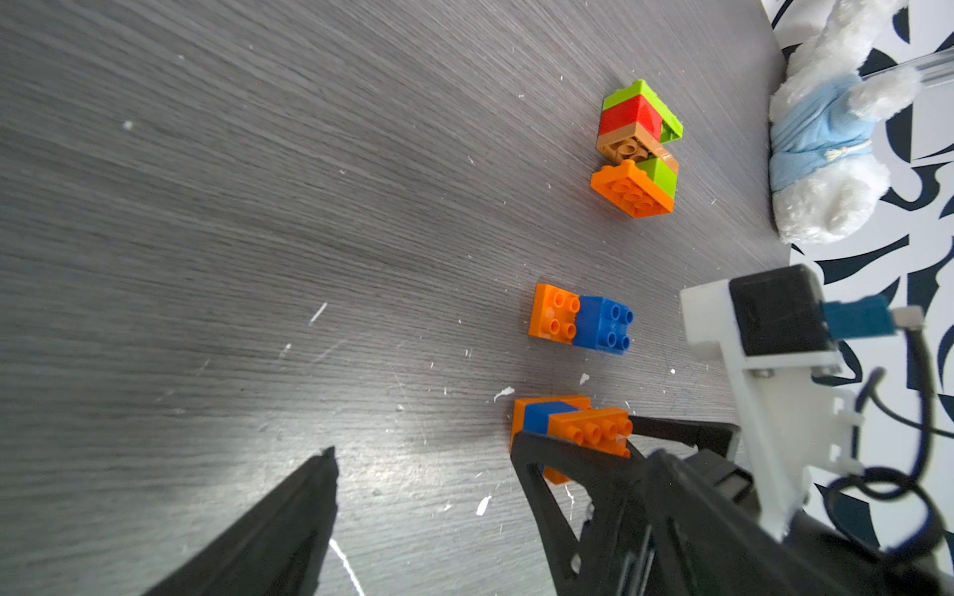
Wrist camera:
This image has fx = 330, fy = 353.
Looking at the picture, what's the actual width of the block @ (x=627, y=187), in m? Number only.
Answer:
0.034
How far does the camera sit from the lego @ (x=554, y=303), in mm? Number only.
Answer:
207
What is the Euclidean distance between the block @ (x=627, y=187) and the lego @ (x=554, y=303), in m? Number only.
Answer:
0.102
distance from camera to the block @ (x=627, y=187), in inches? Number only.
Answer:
9.5
